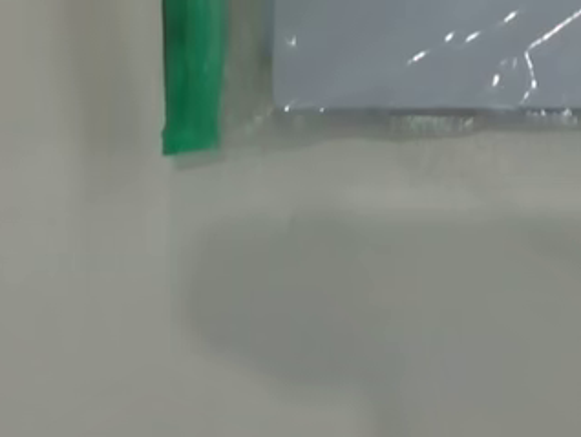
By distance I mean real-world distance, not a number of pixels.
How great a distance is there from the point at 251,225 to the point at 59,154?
0.131 feet

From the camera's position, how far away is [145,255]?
0.224 meters

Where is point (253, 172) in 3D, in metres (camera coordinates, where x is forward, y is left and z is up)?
(0.222, 0.007, 0.009)

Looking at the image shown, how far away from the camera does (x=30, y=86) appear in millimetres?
226

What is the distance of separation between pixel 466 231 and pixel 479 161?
1.4cm

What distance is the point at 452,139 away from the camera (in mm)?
217

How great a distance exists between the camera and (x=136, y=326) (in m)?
0.224

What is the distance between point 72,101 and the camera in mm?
225

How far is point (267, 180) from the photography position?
221mm

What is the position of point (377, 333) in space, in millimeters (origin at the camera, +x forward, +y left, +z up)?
(219, -17, -23)

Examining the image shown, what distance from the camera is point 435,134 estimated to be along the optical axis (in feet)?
0.714

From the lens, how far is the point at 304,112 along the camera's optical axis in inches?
8.67

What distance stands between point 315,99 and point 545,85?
0.045 metres

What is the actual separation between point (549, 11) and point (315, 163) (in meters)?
0.055

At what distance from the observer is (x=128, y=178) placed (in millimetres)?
224

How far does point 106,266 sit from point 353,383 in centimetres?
5.4

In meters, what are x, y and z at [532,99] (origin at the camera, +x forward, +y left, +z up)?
(0.216, -0.047, 0.023)

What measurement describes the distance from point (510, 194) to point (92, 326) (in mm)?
86
